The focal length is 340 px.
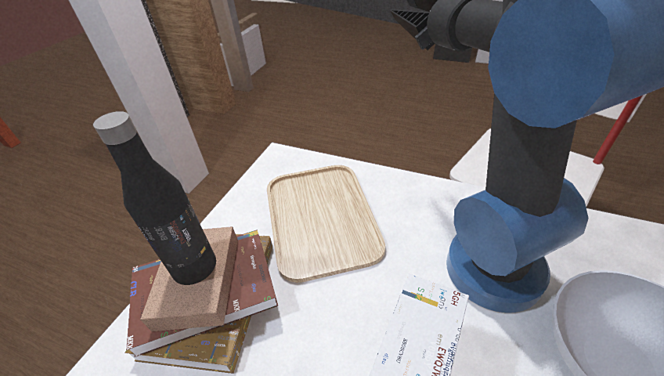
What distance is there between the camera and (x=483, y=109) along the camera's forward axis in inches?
97.48

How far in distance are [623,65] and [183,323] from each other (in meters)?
0.502

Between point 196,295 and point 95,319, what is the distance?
136.7cm

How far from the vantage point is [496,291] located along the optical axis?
47.6 centimetres

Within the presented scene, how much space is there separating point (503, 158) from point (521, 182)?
1.34 inches

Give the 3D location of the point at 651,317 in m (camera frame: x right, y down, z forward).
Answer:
(0.416, 0.168, 0.447)

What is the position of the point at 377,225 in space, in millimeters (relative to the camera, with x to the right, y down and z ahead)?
(79, 66, 606)

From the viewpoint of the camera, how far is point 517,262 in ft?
1.318

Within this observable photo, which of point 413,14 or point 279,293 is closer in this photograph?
point 413,14

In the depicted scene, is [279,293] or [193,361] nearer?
[193,361]

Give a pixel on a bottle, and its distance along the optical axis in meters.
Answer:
[157,203], 0.356 meters

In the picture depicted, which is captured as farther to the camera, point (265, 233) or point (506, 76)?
point (265, 233)

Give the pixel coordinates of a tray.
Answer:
[322,224]

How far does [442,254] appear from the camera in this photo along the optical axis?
0.565 meters

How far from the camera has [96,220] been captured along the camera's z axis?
1.870m

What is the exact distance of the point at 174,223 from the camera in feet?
1.244

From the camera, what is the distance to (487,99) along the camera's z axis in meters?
2.576

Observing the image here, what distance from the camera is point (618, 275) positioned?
45.3cm

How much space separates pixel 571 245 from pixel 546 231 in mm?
219

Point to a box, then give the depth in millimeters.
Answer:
(196, 298), 435 millimeters
